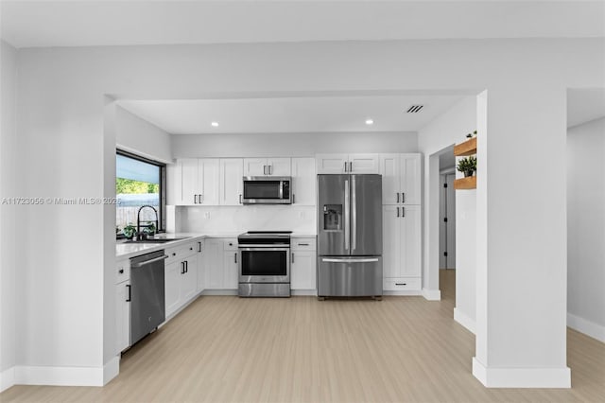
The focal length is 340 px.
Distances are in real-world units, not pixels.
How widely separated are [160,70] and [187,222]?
11.2 feet

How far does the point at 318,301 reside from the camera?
471 cm

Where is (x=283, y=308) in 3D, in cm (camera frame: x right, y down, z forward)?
(-25, 139, 433)

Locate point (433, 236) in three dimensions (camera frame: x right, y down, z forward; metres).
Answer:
(1.86, 0.49, 4.78)

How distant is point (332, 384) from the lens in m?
2.44

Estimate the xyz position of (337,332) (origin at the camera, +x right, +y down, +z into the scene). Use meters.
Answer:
(0.37, 1.36, 3.48)

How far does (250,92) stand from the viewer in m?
2.53

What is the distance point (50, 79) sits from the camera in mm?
2535

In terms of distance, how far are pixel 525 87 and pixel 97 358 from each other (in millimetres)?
3703

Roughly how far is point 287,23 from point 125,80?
4.28 ft

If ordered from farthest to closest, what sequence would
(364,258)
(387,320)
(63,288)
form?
(364,258) > (387,320) > (63,288)

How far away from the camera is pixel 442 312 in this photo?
418cm

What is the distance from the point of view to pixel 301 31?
233 cm

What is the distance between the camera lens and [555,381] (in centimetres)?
238

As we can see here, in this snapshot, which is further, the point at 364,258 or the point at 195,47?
the point at 364,258

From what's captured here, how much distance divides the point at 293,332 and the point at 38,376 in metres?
2.11

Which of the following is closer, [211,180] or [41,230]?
[41,230]

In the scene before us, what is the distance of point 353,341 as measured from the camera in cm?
322

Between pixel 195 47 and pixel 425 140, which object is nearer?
pixel 195 47

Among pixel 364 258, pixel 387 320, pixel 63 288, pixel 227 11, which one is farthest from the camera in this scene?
pixel 364 258

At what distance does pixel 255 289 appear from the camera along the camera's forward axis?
488 cm

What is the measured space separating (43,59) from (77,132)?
2.05 feet

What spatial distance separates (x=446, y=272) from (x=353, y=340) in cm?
440
